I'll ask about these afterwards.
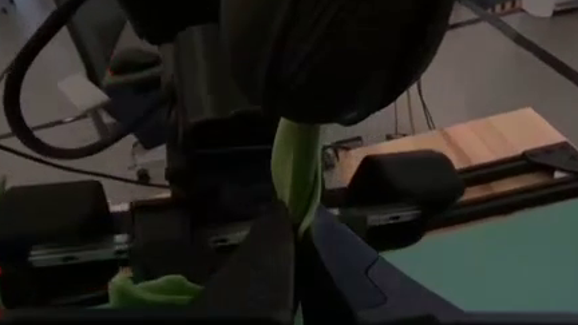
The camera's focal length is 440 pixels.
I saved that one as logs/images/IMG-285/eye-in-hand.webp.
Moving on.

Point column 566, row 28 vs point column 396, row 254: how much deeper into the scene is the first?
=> 1906 mm.
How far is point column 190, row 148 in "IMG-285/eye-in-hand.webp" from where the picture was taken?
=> 164 mm.
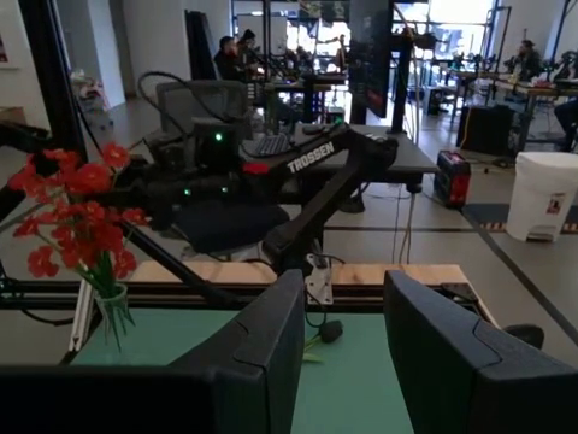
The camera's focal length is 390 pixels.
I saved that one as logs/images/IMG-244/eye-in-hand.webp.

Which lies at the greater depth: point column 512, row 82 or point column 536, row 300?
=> Point column 512, row 82.
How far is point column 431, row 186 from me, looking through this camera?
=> 3630 mm.
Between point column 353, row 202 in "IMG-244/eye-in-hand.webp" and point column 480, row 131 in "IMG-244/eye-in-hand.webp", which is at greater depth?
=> Point column 480, row 131 in "IMG-244/eye-in-hand.webp".
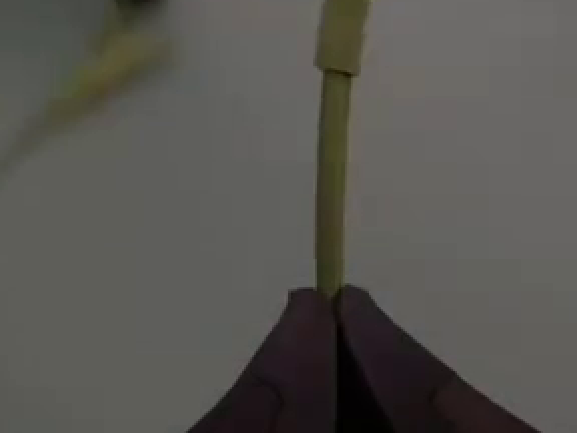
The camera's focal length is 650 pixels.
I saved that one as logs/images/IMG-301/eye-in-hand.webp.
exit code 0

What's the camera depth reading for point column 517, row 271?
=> 317 mm.
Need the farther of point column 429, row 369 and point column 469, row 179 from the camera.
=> Point column 469, row 179.
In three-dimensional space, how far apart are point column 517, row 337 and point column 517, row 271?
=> 34 mm.
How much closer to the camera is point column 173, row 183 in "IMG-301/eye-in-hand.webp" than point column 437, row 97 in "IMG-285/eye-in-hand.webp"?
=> 1844 mm.
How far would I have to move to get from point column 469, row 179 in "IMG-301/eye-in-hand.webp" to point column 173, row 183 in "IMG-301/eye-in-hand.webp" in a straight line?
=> 155 mm.
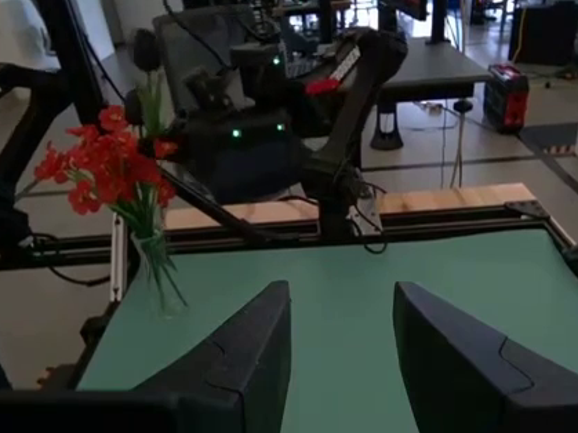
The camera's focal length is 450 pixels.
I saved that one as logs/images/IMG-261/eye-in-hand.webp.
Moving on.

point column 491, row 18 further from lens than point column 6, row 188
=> Yes.
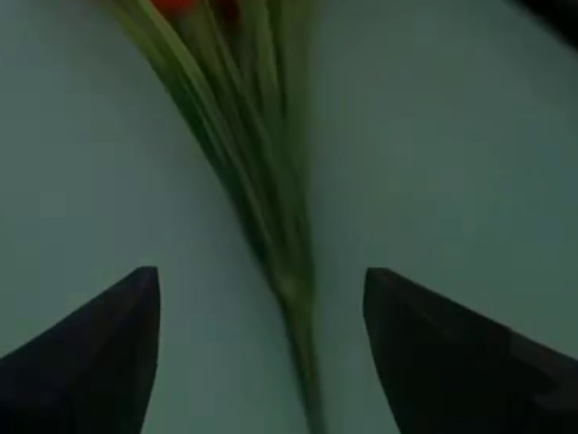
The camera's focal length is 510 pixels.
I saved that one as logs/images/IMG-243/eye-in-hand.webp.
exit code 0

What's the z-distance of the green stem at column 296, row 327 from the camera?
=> 172 mm.
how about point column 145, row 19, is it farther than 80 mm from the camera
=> Yes.
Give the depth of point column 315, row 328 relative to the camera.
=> 176 mm.
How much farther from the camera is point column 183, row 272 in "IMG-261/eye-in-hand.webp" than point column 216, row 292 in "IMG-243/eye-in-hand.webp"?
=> 594 mm.
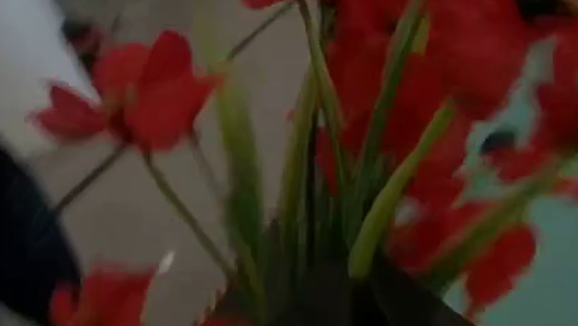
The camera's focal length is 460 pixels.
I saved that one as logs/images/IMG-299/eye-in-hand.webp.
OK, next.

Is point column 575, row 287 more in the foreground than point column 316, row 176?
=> No.
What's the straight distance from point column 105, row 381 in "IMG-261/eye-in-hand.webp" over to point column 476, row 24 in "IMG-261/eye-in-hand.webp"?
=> 6109 mm.
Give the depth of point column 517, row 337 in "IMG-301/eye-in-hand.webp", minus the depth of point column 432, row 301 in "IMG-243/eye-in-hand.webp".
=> 209 mm.
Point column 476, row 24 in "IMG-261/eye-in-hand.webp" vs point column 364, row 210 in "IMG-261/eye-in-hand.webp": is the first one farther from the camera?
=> Yes.
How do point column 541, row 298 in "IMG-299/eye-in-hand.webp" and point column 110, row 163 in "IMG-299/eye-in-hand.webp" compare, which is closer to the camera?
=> Point column 541, row 298 in "IMG-299/eye-in-hand.webp".
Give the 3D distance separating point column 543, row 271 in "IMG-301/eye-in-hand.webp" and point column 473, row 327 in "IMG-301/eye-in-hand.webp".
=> 48 mm.
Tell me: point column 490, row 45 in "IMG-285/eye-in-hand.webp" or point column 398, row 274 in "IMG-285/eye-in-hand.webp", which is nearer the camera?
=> Point column 398, row 274 in "IMG-285/eye-in-hand.webp".
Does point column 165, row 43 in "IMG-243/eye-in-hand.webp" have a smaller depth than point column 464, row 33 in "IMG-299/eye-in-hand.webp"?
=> No.
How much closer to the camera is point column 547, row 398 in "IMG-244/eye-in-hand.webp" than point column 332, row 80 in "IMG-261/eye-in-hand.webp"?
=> 620 mm.
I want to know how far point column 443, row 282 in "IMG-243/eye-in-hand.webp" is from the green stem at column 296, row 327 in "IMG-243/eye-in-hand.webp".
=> 50 mm.
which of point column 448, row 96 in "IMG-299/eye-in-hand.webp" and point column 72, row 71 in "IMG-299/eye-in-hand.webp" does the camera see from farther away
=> Point column 72, row 71 in "IMG-299/eye-in-hand.webp".
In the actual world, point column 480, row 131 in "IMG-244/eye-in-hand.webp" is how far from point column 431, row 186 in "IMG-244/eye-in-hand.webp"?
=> 1667 mm.
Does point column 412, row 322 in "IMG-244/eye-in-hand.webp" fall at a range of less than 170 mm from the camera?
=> Yes.
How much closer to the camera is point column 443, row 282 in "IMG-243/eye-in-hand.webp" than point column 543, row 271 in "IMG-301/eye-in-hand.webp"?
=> 144 mm.
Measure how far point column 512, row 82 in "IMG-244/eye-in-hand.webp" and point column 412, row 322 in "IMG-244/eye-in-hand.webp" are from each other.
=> 5217 mm.
